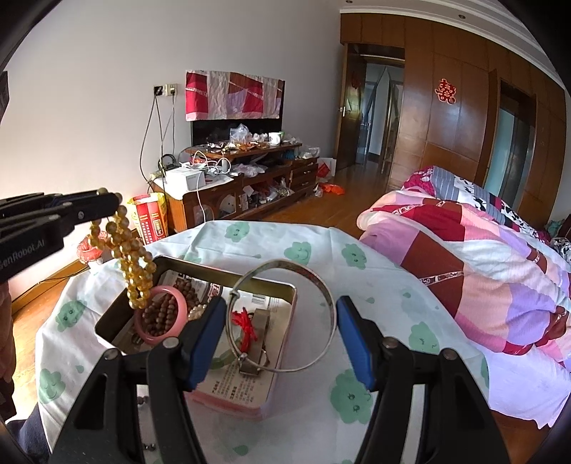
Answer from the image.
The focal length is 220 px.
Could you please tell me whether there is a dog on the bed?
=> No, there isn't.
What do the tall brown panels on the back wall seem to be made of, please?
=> They seem to be made of wood.
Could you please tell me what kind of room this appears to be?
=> A bedroom
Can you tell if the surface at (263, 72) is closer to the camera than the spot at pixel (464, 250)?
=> No
